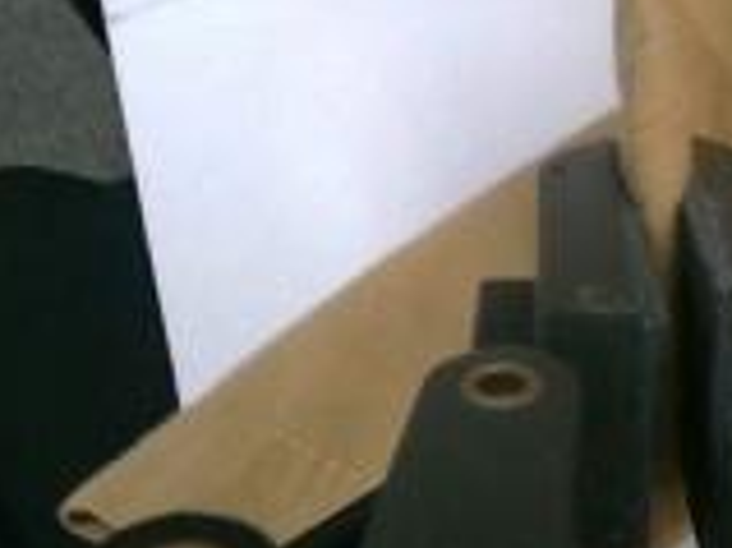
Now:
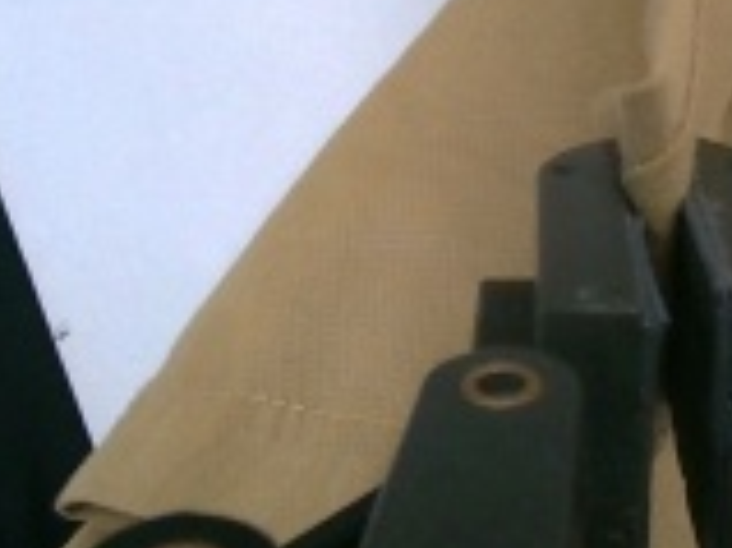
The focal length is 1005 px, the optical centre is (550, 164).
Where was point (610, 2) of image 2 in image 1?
out of view
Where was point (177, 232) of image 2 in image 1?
out of view
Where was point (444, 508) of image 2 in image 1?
on the gripper
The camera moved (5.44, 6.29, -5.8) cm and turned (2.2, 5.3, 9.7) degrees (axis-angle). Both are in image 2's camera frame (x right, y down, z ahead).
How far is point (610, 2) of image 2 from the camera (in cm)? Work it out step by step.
Same point in image 1: out of view, so can't triangulate
Estimated depth ≈ 21.8 cm
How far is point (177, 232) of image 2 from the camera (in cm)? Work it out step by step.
Same point in image 1: out of view, so can't triangulate
Estimated depth ≈ 20.1 cm
